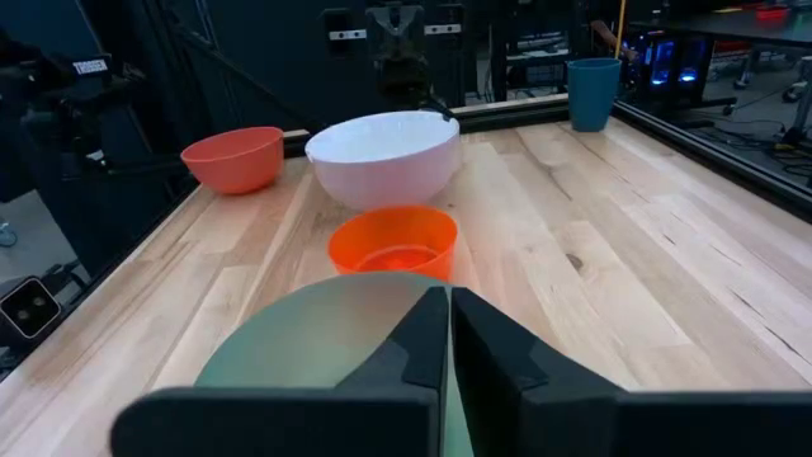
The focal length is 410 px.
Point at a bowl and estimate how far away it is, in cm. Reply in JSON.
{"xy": [232, 160], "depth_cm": 56.3}
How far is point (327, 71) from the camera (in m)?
1.455
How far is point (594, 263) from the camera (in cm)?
37.4
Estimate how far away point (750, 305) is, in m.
0.306
